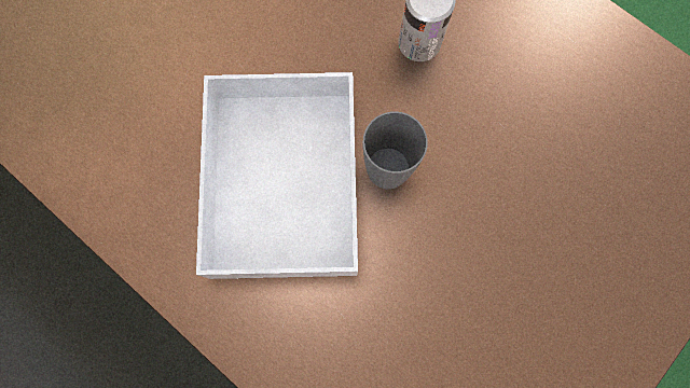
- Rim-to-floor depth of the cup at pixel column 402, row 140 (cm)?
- 12 centimetres
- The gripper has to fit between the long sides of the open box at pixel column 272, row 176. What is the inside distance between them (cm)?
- 20 centimetres
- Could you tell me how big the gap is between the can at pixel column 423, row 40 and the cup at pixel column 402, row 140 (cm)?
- 13 centimetres
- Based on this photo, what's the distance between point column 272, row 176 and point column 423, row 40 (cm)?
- 29 centimetres
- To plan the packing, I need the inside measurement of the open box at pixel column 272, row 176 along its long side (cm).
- 26 centimetres
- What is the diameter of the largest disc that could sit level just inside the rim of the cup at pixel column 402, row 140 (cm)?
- 8 centimetres
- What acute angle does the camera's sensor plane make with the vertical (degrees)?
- 77°
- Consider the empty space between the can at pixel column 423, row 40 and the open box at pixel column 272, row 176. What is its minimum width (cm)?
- 10 centimetres
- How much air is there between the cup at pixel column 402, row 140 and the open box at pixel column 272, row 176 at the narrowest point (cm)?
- 1 centimetre
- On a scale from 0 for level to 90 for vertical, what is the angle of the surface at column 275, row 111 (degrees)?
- 0°
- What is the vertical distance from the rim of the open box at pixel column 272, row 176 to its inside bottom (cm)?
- 7 centimetres
